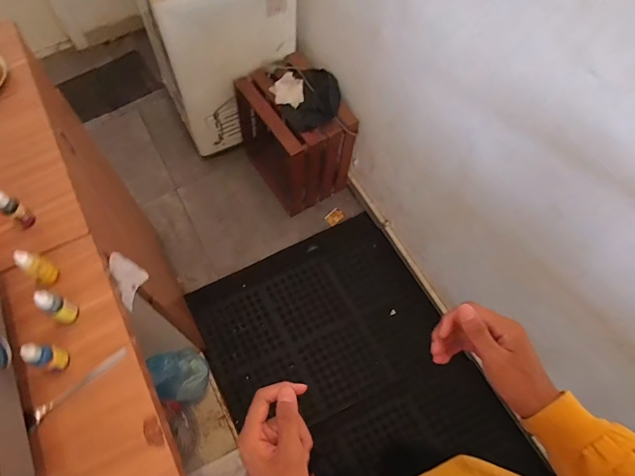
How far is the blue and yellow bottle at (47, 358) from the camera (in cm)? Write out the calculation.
Endpoints: (19, 351), (70, 361)
Real size: about 7.2 cm
Size in pixels = sqrt((70 - 19)^2 + (361 - 351)^2) = 52 px
Focal length: about 370 px
Distance from the camera = focal length * real size / size in pixels = 370 * 7.2 / 52 = 51.2 cm
